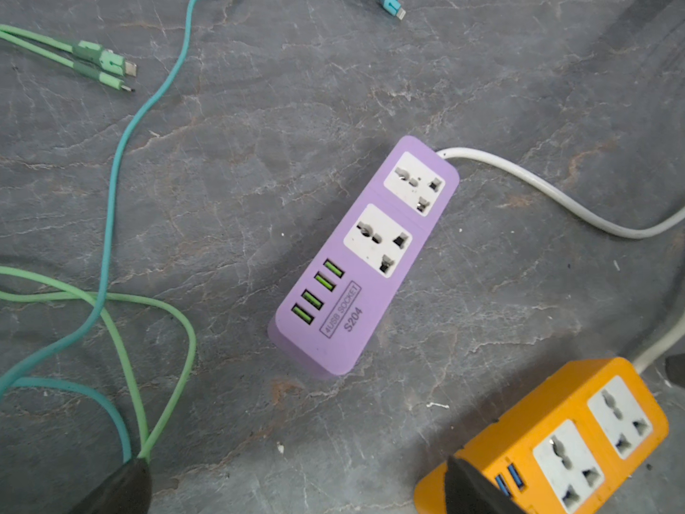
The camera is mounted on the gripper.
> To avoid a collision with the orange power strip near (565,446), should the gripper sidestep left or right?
left
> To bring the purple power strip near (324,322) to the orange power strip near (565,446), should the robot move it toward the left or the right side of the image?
right
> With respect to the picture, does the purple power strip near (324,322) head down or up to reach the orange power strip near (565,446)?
down
